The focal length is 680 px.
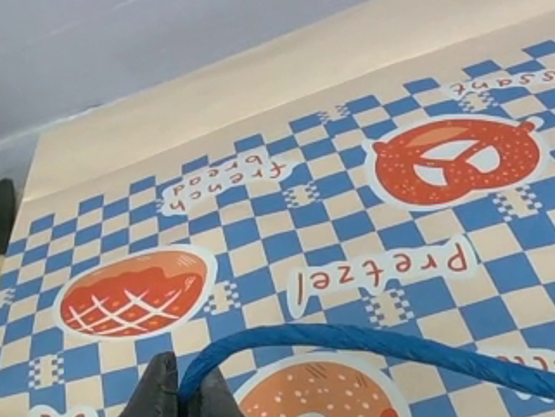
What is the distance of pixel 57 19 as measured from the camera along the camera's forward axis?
44.7 cm

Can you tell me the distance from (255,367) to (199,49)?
364 millimetres

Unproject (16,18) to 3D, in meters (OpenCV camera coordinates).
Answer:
(-0.170, -0.124, 0.436)

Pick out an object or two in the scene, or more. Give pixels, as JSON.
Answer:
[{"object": "blue string handle", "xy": [452, 362]}]

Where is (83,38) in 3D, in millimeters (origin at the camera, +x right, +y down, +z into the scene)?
(-133, -116, 465)

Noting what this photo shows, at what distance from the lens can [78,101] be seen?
509mm

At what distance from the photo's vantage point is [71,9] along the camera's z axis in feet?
1.46

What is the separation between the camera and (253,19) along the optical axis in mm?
496

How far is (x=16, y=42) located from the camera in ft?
1.48

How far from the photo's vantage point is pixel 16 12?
432mm

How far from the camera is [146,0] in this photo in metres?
0.46

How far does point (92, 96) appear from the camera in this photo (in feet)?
1.67
